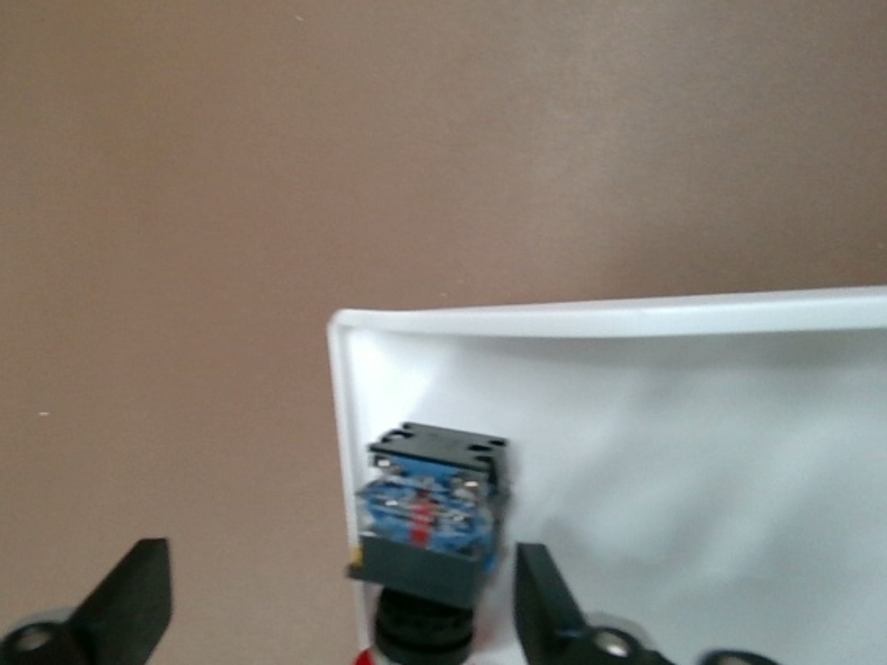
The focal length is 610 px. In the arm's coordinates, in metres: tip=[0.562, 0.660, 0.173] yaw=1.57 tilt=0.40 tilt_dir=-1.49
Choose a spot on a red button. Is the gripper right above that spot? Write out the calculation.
Red button: pixel (424, 565)
Spot straight below the gripper: (363, 544)
Gap right in the picture ~ 0.019 m
Gap up in the picture ~ -0.003 m
Picture right, in the arm's axes = (cos(yaw), sin(yaw)) = (cos(1.57), sin(1.57)) = (0.001, 1.000)
Picture up, in the arm's axes = (-sin(yaw), cos(yaw)) = (-1.000, 0.001)
Move = gap right * picture right + gap up * picture up = 0.019 * (0.001, 1.000) + (-0.003) * (-1.000, 0.001) = (0.003, 0.019) m
Goal = tip + move = (0.562, 0.660) + (0.003, 0.019) = (0.565, 0.679) m
Length of the move = sqrt(0.003**2 + 0.019**2) = 0.019 m
Lined up (within 0.02 m)? 0.019 < 0.02, so yes
